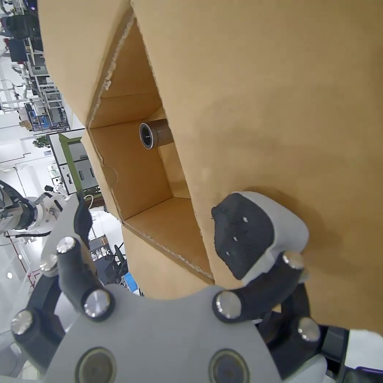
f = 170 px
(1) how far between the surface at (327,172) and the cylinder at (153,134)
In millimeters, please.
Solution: Around 276 mm, point to point.
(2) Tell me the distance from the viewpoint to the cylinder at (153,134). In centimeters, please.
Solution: I'd estimate 30.4 cm.
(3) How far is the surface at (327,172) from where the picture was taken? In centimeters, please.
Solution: Close to 8.1 cm.
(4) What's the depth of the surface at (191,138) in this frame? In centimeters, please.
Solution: 11.7 cm, roughly.
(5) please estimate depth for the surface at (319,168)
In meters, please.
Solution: About 0.082 m.
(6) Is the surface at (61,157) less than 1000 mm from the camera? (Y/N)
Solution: N
